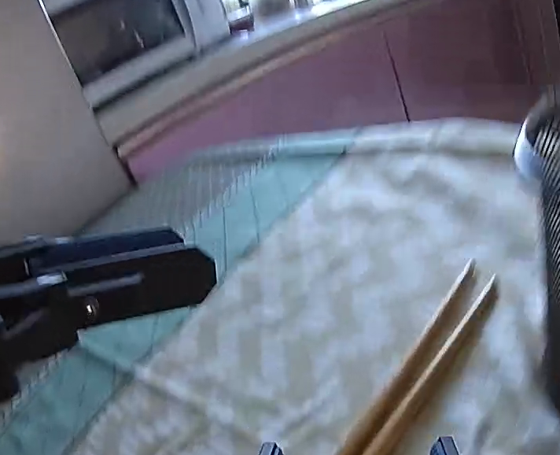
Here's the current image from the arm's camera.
- Checking: how far is the spot at (211, 405) from my camera right now?
A: 21.2 cm
B: 36.9 cm
C: 64.4 cm
D: 12.2 cm
- A
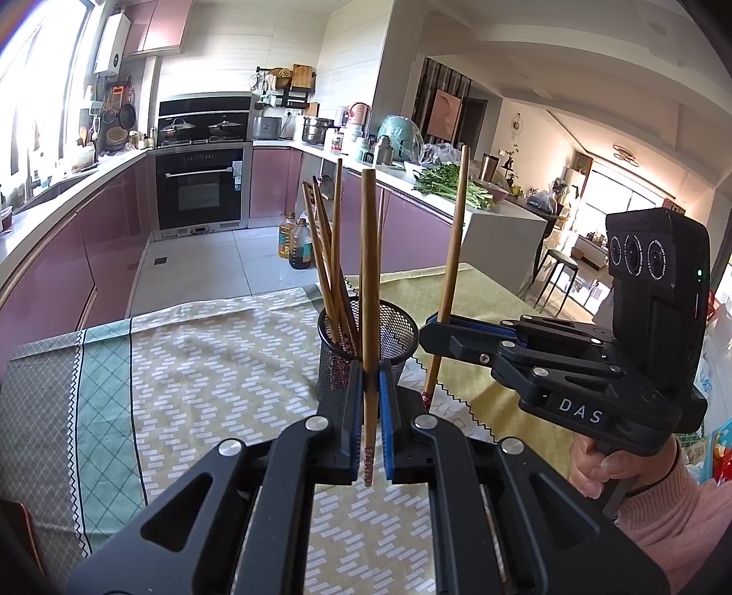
- Checking: how far is the spot at (294, 188) from my camera right now?
A: 225.4 cm
B: 159.6 cm
C: 318.2 cm
D: 449.3 cm
- A
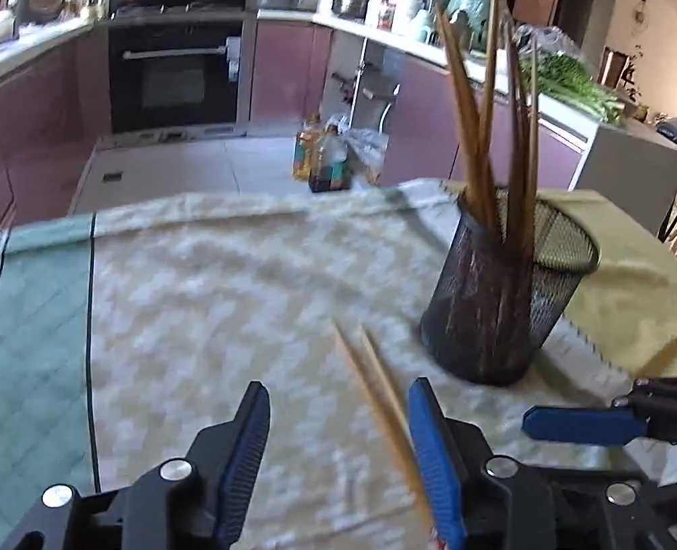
- Checking: how far is the spot at (389, 128) from my camera right now?
A: 170.9 cm
B: 83.1 cm
C: 351.3 cm
D: 722.2 cm
- A
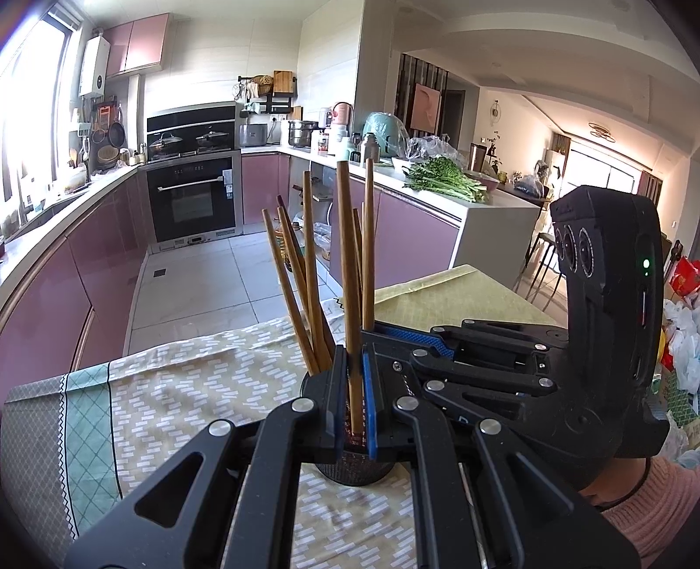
- Checking: how far is the spot at (489, 389) from my camera right now?
A: 5.1 cm
B: 18.9 cm
C: 9.8 cm
D: 36.5 cm
- C
